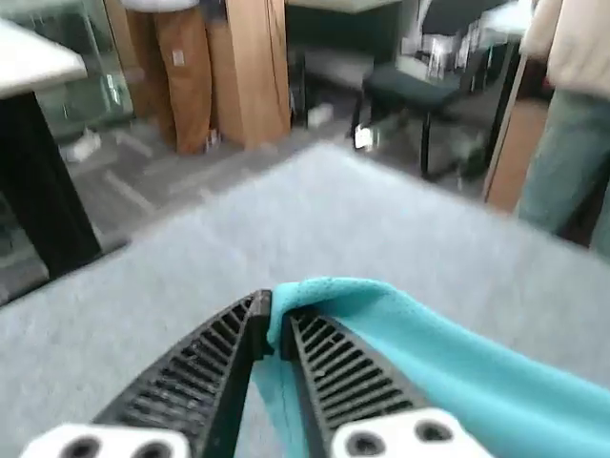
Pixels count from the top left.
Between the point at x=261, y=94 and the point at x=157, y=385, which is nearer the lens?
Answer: the point at x=157, y=385
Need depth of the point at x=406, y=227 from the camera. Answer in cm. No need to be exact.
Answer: 56 centimeters
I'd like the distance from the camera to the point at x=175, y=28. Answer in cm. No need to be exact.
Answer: 188 centimeters
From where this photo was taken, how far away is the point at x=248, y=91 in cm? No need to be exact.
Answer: 212 centimeters
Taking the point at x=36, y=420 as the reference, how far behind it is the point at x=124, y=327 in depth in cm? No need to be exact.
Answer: 7 centimeters
